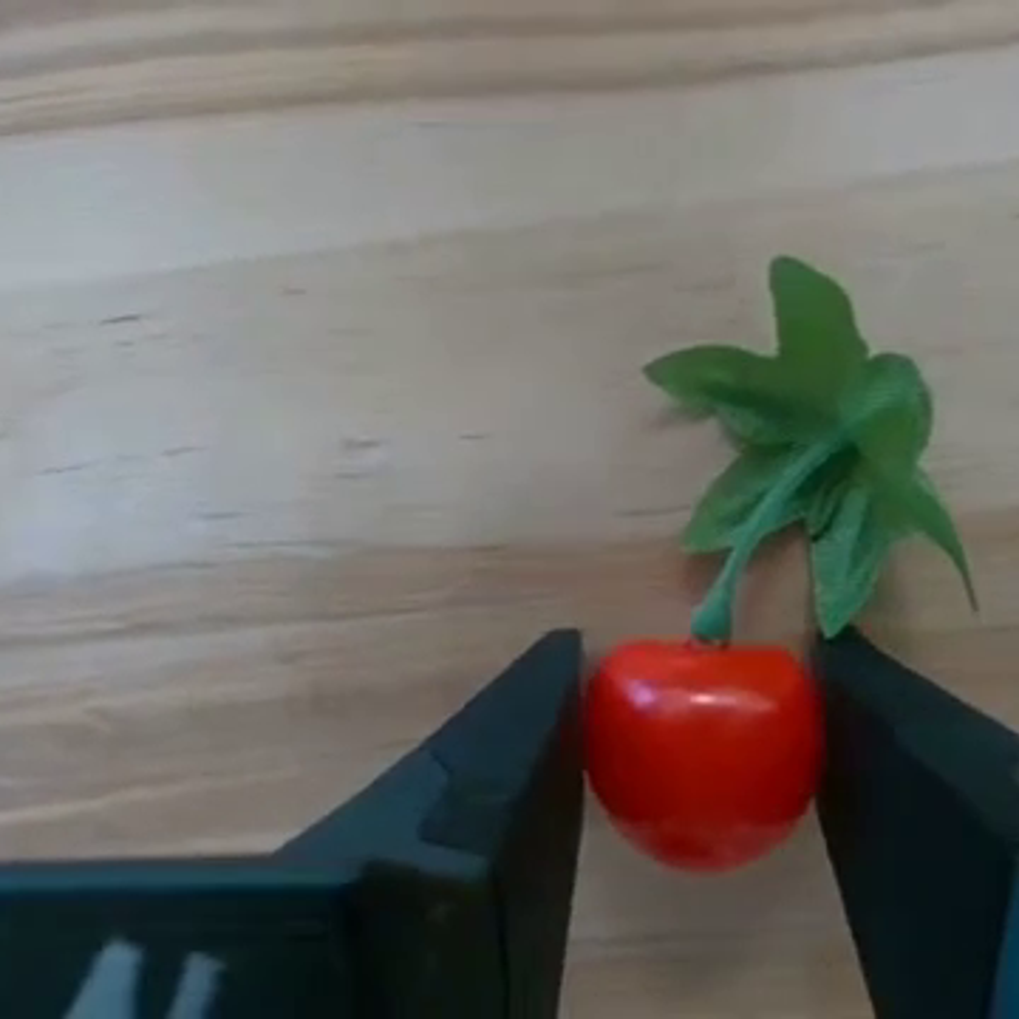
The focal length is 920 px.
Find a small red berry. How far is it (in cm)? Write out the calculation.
Position in the image: (706, 743)
Edges: (703, 643), (703, 870)
Size in pixels = 870 - 643 = 227 px
True size ≈ 2.4 cm
Depth = focal length × true size / size in pixels = 920 × 2.4 / 227 = 9.7 cm
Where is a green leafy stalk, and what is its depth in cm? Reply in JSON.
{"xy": [813, 451], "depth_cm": 10.1}
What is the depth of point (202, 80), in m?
0.102
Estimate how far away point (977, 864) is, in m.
0.063
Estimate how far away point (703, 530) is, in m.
0.104
